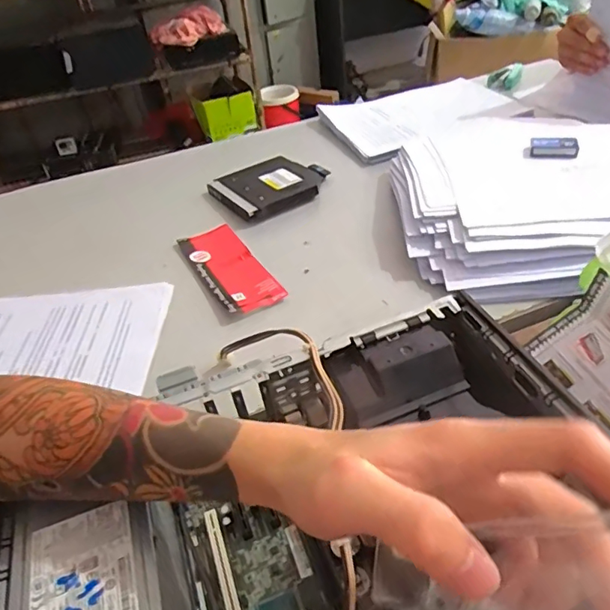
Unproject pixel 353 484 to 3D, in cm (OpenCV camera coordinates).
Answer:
(1.6, 6.0, 17.4)

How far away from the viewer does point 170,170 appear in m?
0.849

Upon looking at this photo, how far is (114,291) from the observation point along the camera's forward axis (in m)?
0.612

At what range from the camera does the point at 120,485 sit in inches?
10.27

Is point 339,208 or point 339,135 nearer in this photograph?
point 339,208

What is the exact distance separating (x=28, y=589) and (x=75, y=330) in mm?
356

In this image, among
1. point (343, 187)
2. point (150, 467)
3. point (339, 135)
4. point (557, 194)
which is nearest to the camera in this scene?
point (150, 467)

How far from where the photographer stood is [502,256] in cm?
52.3

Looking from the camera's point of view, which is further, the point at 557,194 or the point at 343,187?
the point at 343,187

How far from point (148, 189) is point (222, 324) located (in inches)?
13.85

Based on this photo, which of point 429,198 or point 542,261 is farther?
point 429,198

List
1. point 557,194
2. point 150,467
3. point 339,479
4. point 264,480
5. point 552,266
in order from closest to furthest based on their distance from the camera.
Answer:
point 339,479, point 264,480, point 150,467, point 552,266, point 557,194

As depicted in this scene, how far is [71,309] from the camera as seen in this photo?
602mm

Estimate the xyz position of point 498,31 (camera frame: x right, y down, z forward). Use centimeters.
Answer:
(93.7, -132.5, 250.6)

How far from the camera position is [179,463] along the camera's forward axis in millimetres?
247

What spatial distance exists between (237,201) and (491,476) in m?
0.591

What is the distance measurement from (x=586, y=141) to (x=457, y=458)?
644 mm

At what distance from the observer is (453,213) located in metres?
0.561

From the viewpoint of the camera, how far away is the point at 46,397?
277 millimetres

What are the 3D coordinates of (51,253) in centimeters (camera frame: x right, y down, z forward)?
(-38.3, -7.7, 78.2)

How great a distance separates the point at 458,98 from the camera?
978 mm

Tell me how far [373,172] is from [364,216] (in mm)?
124

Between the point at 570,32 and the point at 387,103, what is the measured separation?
1.036ft
